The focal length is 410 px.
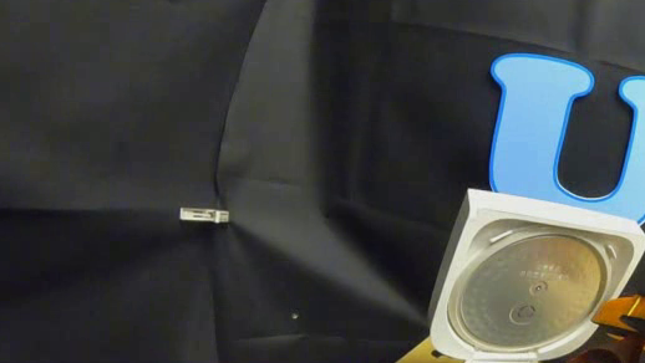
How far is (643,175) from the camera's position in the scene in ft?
1.447

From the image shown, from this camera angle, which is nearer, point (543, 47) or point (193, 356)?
point (543, 47)

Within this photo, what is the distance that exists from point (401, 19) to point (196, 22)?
379 mm

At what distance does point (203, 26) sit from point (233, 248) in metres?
0.477

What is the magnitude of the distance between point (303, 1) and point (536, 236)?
697 mm

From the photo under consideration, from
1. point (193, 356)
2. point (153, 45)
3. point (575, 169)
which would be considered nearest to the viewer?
point (575, 169)

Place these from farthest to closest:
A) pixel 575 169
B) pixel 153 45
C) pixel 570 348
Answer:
pixel 153 45, pixel 575 169, pixel 570 348

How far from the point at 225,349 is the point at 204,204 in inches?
13.57

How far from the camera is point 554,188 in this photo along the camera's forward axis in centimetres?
52.9

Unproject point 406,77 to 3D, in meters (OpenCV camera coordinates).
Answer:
(0.139, -0.210, 0.674)

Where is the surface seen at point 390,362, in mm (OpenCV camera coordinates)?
(132, 486, 849)

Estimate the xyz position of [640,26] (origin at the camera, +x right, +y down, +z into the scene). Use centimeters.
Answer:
(45.3, -29.0, 42.1)

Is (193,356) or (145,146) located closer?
(145,146)

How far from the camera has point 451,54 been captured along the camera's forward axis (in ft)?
2.025

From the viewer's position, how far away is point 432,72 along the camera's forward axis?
64.2cm

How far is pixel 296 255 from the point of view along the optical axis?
81.1cm

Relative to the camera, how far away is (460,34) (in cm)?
60.4

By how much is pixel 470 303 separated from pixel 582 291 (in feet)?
0.470

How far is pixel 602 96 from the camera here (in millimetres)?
472

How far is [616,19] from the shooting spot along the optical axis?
17.46 inches

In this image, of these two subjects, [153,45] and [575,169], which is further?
[153,45]

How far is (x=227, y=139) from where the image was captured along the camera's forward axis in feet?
2.491

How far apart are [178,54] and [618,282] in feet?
2.586
